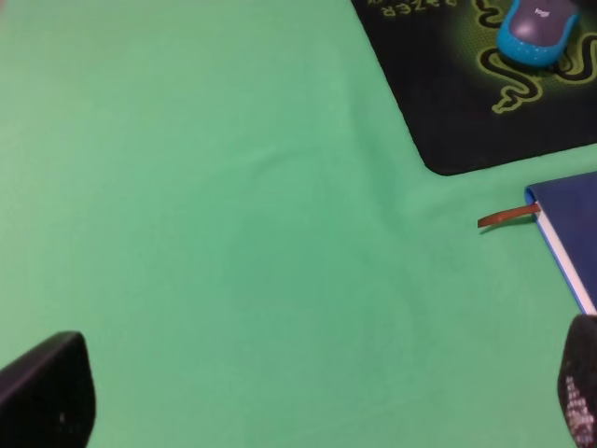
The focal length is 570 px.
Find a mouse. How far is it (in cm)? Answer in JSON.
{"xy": [537, 29], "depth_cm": 46.7}
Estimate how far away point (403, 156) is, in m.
0.445
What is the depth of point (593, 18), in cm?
52.6
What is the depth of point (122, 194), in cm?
42.8
